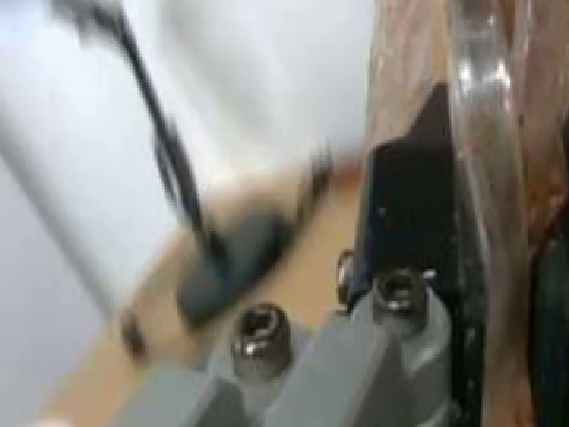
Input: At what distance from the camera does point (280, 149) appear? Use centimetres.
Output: 96.6 centimetres.
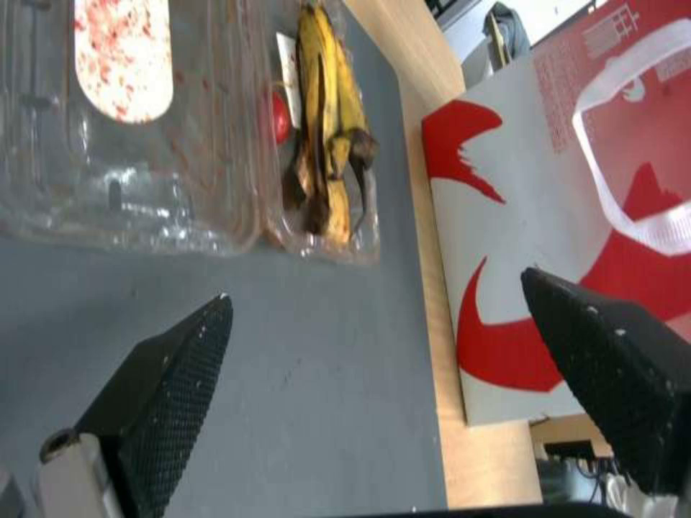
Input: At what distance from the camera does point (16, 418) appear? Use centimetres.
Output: 10.8 centimetres.
